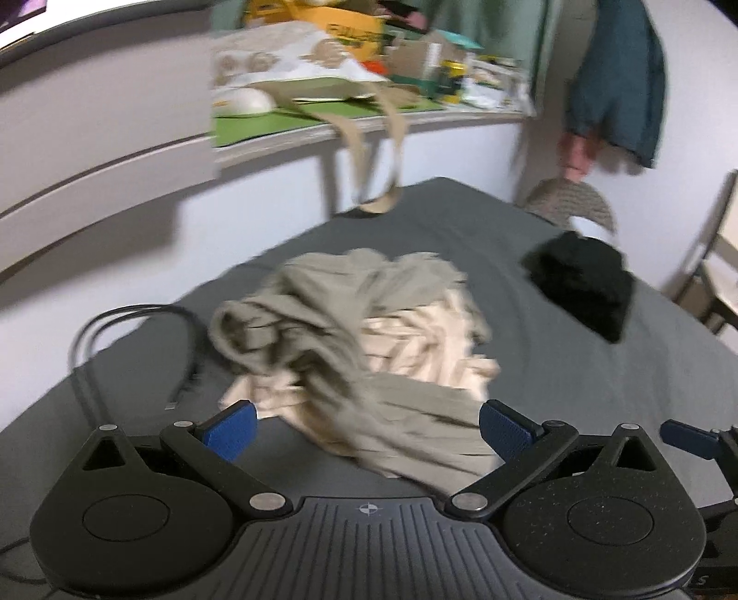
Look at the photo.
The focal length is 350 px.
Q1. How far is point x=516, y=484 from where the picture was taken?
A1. 2.5 inches.

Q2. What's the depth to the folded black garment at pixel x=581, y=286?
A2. 15.5 inches.

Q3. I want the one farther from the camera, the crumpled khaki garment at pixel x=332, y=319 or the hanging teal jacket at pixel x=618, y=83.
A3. The hanging teal jacket.

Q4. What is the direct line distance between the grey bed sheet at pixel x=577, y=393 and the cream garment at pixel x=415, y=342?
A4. 8.2 inches.

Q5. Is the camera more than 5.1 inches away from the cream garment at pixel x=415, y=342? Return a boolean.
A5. True

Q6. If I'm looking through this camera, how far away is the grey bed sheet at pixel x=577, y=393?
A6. 12.9 inches.

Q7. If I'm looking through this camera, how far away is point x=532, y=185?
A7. 60.2 inches.

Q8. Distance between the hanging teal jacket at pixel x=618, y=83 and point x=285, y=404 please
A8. 51.8 inches.

